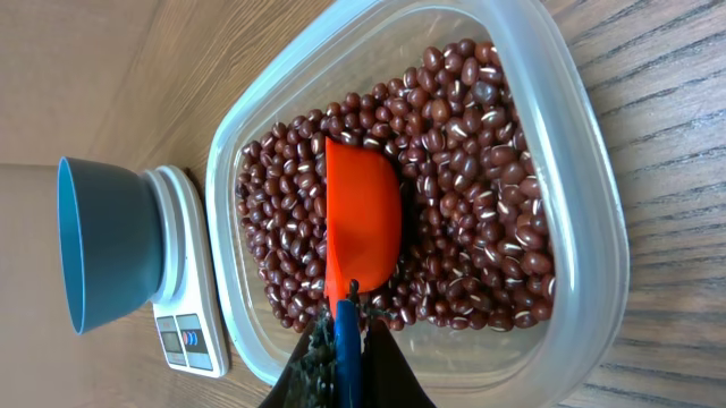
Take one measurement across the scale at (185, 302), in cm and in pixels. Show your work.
Actual size ≈ 21.2 cm
Opposite edges: (162, 167), (196, 372)
Size in pixels = √((196 − 162)² + (372 − 167)²) = 208 px
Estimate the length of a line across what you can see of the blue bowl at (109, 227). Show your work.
Actual size ≈ 14.0 cm
Opposite edges: (105, 164), (116, 318)
Size in pixels = √((116 − 105)² + (318 − 164)²) = 154 px
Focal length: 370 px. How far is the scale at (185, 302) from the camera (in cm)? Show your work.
Distance from the camera = focal length × actual size ÷ size in pixels = 370 × 21.2 ÷ 208 = 37.7 cm
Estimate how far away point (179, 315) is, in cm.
37.5
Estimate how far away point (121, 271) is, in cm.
30.9
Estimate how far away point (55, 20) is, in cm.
45.3
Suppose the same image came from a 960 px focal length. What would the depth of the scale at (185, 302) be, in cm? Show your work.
Distance from the camera = focal length × actual size ÷ size in pixels = 960 × 21.2 ÷ 208 = 97.8 cm
